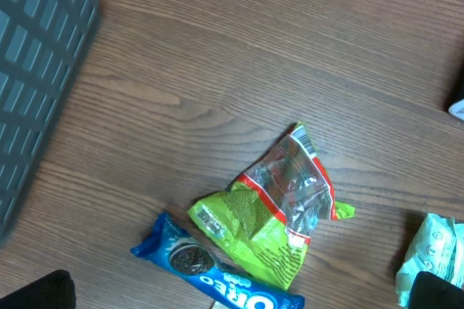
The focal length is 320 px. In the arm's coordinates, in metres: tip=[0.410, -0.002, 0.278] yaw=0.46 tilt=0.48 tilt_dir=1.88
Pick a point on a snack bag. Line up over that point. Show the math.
Snack bag: pixel (258, 218)
Going straight down, the gripper lands at: (217, 212)
Gap right in the image ≈ 0.045 m
Gap up in the image ≈ -0.007 m
Image right, in the arm's axes = (cos(yaw), sin(yaw)) = (cos(0.46), sin(0.46)) = (0.896, 0.444)
Image up, in the arm's axes = (-sin(yaw), cos(yaw)) = (-0.444, 0.896)
Move = gap right × image right + gap up × image up = 0.045 × (0.896, 0.444) + (-0.007) × (-0.444, 0.896) = (0.043, 0.014) m
Target = tip + move = (0.410, -0.002) + (0.043, 0.014) = (0.453, 0.012) m
Length of the move = √(0.043² + 0.014²) = 0.045 m
Lined up to begin with (within 0.02 m)? 0.045 ≥ 0.02, so no
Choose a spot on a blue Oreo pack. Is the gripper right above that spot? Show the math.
Blue Oreo pack: pixel (267, 306)
Going straight down, the gripper lands at: (217, 212)
Gap right in the image ≈ 0.055 m
Gap up in the image ≈ -0.101 m
Image right, in the arm's axes = (cos(yaw), sin(yaw)) = (cos(0.46), sin(0.46)) = (0.896, 0.444)
Image up, in the arm's axes = (-sin(yaw), cos(yaw)) = (-0.444, 0.896)
Move = gap right × image right + gap up × image up = 0.055 × (0.896, 0.444) + (-0.101) × (-0.444, 0.896) = (0.094, -0.066) m
Target = tip + move = (0.410, -0.002) + (0.094, -0.066) = (0.504, -0.068) m
Length of the move = √(0.094² + (-0.066)²) = 0.115 m
Lined up (within 0.02 m)? 0.115 ≥ 0.02, so no
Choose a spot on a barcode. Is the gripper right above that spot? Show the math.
Barcode: pixel (300, 136)
Going straight down, the gripper lands at: (217, 212)
Gap right in the image ≈ 0.090 m
Gap up in the image ≈ 0.086 m
Image right, in the arm's axes = (cos(yaw), sin(yaw)) = (cos(0.46), sin(0.46)) = (0.896, 0.444)
Image up, in the arm's axes = (-sin(yaw), cos(yaw)) = (-0.444, 0.896)
Move = gap right × image right + gap up × image up = 0.090 × (0.896, 0.444) + 0.086 × (-0.444, 0.896) = (0.042, 0.117) m
Target = tip + move = (0.410, -0.002) + (0.042, 0.117) = (0.452, 0.115) m
Length of the move = √(0.042² + 0.117²) = 0.124 m
Lined up (within 0.02 m)? 0.124 ≥ 0.02, so no
